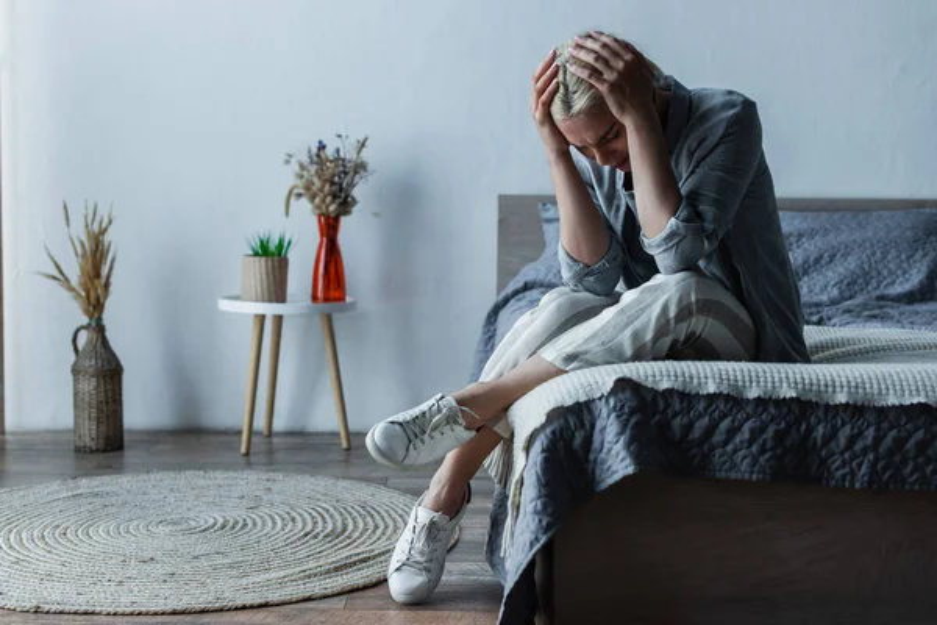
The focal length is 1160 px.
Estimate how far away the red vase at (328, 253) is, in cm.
339.8
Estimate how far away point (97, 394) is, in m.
3.29
